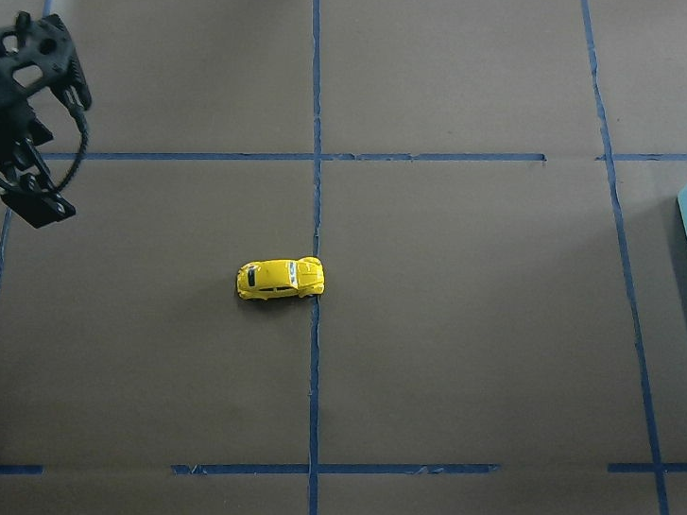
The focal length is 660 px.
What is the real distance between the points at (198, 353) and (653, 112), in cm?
70.2
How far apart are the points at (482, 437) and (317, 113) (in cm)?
47.6
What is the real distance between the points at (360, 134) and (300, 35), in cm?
18.9
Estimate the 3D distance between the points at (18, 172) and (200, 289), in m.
0.31
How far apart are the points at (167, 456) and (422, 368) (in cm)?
31.5
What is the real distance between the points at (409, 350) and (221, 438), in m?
0.24
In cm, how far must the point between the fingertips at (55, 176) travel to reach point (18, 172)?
11.0
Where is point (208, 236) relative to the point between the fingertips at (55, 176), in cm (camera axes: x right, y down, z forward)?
12.2, 6.2, 18.3
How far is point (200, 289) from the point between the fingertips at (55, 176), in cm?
23.2
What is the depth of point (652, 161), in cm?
89.7
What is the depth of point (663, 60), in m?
0.96
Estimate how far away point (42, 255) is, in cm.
84.5
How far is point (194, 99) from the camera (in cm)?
93.2
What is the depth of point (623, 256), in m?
0.85
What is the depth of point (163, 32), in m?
0.97
